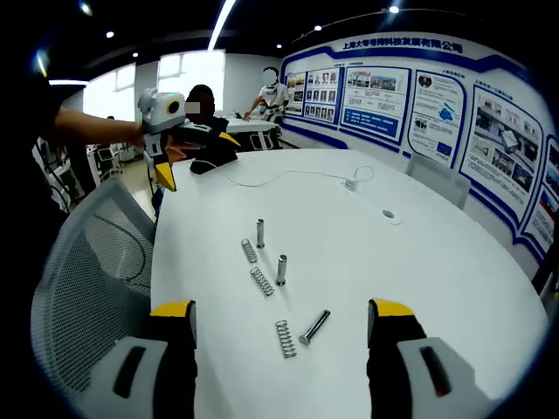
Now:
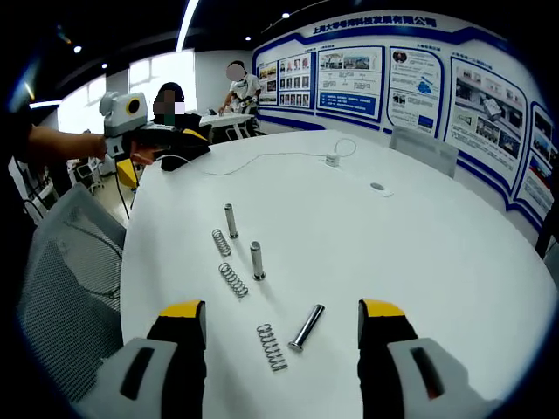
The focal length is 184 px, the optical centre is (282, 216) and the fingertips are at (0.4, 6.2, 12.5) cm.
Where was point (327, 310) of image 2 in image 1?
[331, 315]
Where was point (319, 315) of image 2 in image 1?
[325, 318]
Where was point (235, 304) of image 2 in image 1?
[261, 301]
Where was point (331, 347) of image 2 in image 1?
[332, 344]
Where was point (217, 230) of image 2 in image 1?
[246, 240]
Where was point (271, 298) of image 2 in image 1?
[288, 301]
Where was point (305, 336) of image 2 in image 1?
[313, 333]
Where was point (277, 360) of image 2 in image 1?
[289, 349]
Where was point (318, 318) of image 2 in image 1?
[324, 320]
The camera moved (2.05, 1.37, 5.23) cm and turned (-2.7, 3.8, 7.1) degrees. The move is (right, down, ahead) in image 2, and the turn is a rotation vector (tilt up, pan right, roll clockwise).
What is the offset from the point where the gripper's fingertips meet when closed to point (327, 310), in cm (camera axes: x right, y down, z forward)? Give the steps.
Match in image 1: (331, 315)
Lens distortion: too large to triangulate
Estimated depth ~ 18.9 cm
Right of the camera ~ 5.1 cm
Down from the camera ~ 10.9 cm
Offset = (right, down, depth) - fingertips = (5.1, 10.9, 18.9) - (0.4, 6.2, 12.5) = (4.7, 4.7, 6.4) cm
Between the fingers? no
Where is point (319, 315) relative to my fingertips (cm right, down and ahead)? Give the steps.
Match in image 1: (325, 318)
Lens distortion: too large to triangulate
Estimated depth ~ 17.6 cm
Right of the camera ~ 3.9 cm
Down from the camera ~ 10.7 cm
Offset = (right, down, depth) - fingertips = (3.9, 10.7, 17.6) - (0.4, 6.2, 12.5) = (3.5, 4.5, 5.1) cm
Between the fingers? no
